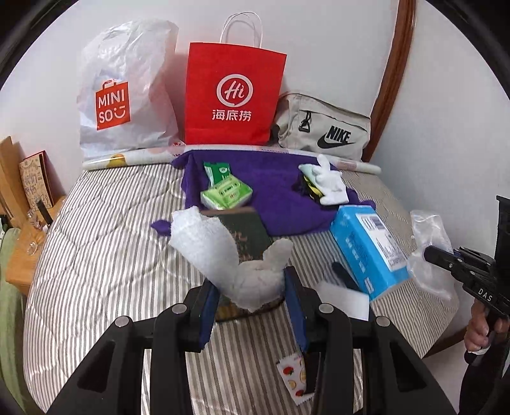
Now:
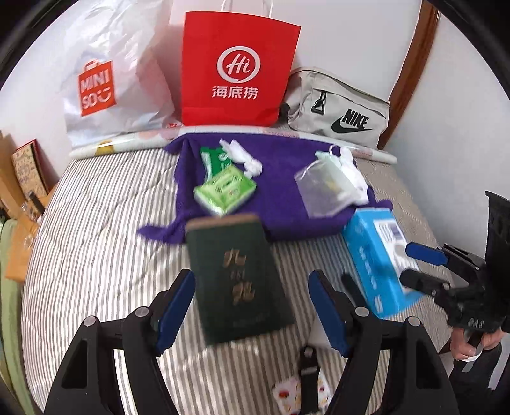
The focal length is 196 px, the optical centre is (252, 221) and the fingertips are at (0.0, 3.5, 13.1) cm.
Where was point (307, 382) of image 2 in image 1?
[309, 357]
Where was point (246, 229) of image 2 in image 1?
[247, 219]
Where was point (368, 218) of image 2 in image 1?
[351, 212]
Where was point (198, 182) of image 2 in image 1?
[203, 189]
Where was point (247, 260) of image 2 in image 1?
[248, 247]
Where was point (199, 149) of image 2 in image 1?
[202, 164]
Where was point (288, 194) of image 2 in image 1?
[281, 198]
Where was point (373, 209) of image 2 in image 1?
[356, 206]
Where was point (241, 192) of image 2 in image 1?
[240, 195]
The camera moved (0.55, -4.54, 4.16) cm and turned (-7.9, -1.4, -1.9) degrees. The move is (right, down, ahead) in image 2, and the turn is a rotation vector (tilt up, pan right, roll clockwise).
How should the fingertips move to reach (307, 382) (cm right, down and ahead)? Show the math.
Match in image 1: (309, 357)
Lens distortion: too large to triangulate
Depth by eye ≈ 15.9 cm
Right of the camera ≈ 6.2 cm
Down from the camera ≈ 18.0 cm
From the fingertips = (right, down, depth) − fingertips = (6.2, 18.0, 15.9) − (0.0, 3.5, 13.1) = (6.2, 14.5, 2.8) cm
Is that point where the fingertips would close? no
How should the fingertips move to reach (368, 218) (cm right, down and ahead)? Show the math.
Match in image 1: (351, 212)
Lens distortion: significant, but it mostly cancels in the depth
Without the rotation = (351, 212) rotated by (7.9, 1.4, 1.9) degrees = (359, 188)
Parallax in y = 188 − 218 = -30 px
Pixels from centre = 188 − 221 = -33 px
Depth = (focal length × move down − pixels from centre × move ahead) ÷ parallax = (196 × (-4.54) − (-33) × 4.16) ÷ (-30) = (-889.84 − (-137.28)) ÷ (-30) = -752.56 ÷ (-30) = 25.1 cm
Right of the camera ≈ 17.1 cm
Down from the camera ≈ -0.4 cm
From the fingertips = (right, down, depth) − fingertips = (17.1, -0.4, 25.1) − (0.0, 3.5, 13.1) = (17.1, -3.9, 12.0) cm
Is that point where the fingertips would close? no
